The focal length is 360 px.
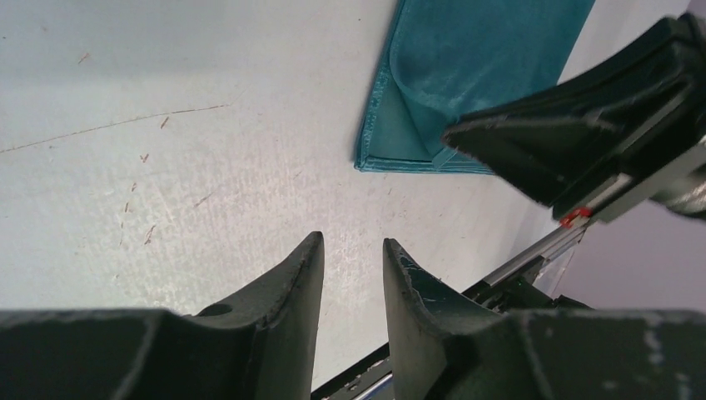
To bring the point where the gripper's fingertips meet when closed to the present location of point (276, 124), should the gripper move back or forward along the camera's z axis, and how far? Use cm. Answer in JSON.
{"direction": "forward", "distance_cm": 5.3}

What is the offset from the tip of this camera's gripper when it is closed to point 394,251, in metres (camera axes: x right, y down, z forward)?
(0.015, -0.001, -0.027)

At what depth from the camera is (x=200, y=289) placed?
22.3cm

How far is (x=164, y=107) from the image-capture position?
0.163 m

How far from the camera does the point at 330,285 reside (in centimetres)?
30.6

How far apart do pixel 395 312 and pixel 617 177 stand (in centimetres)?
15.1

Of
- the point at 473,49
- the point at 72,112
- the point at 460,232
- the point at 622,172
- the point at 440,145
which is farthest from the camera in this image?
the point at 460,232

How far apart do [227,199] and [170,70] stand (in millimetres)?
75

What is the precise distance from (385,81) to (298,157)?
76mm

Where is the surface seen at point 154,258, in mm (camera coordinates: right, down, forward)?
(-109, 31, 194)

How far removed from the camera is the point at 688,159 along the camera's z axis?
15.8 cm

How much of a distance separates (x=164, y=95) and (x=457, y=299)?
152 millimetres

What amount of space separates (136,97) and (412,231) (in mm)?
256

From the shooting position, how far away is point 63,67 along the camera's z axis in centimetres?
13.5

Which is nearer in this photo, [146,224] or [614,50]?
[146,224]

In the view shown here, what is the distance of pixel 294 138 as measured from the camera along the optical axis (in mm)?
214

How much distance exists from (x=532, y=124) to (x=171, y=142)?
0.620 ft

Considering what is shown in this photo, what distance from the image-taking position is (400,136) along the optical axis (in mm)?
267

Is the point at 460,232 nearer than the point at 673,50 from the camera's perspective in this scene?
No

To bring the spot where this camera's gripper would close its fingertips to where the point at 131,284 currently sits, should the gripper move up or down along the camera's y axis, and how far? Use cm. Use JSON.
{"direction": "down", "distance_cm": 2.7}

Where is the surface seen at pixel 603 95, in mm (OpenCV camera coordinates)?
(122, -52, 174)

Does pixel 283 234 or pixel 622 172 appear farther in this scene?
pixel 283 234

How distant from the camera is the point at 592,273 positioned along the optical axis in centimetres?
80.9

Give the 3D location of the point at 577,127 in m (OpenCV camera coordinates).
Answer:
(0.115, -0.038, 0.184)

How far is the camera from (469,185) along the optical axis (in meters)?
0.374

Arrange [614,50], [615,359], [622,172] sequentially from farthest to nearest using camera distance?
[614,50] > [622,172] > [615,359]

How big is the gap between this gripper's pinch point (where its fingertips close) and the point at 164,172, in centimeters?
10.2
